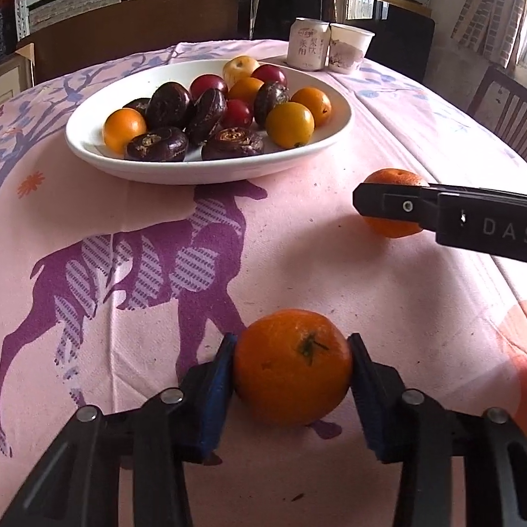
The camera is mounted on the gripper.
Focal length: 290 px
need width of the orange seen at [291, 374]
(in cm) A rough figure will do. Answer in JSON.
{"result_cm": 4}
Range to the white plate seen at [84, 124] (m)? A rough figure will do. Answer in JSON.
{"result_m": 0.18}
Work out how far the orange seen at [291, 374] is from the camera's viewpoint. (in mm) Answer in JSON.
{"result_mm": 91}
